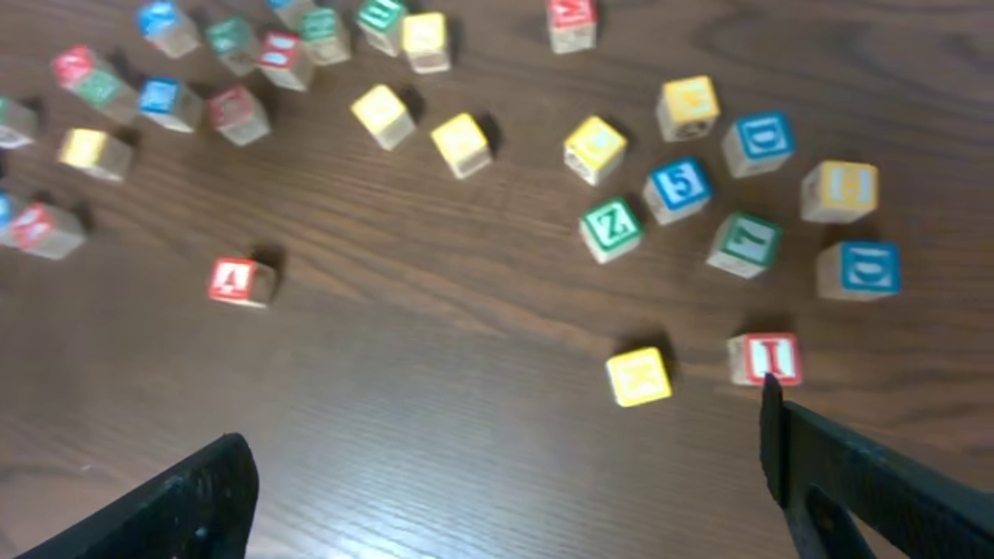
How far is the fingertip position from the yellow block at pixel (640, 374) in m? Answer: 0.235 m
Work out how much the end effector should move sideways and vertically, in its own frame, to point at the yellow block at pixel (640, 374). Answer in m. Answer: 0.090 m right, 0.112 m down
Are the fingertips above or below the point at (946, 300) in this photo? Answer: below
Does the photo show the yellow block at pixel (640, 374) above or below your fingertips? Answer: above
